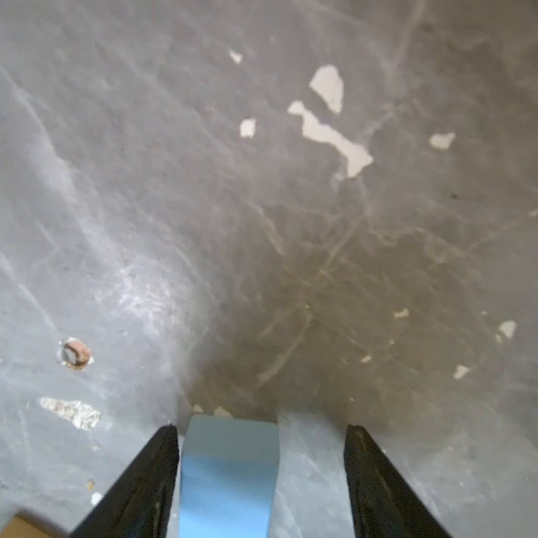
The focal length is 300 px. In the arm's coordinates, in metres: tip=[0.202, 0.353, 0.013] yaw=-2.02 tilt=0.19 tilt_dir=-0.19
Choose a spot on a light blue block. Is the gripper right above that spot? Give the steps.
Light blue block: at (228, 470)
Going straight down, the gripper lands at: (257, 443)
Offset right in the image ~ -0.007 m
Offset up in the image ~ 0.000 m
Image right, in the arm's axes = (cos(yaw), sin(yaw)) = (cos(-2.02), sin(-2.02)) = (-0.434, -0.901)
Image up, in the arm's axes = (-sin(yaw), cos(yaw)) = (0.901, -0.434)
Move = offset right * image right + offset up * image up = -0.007 * (-0.434, -0.901) + 0.000 * (0.901, -0.434) = (0.003, 0.006) m
Goal = tip + move = (0.202, 0.353) + (0.003, 0.006) = (0.205, 0.359) m
Distance to move = sqrt(0.003**2 + 0.006**2) = 0.007 m
Lined up (within 0.02 m)? 0.007 < 0.02, so yes
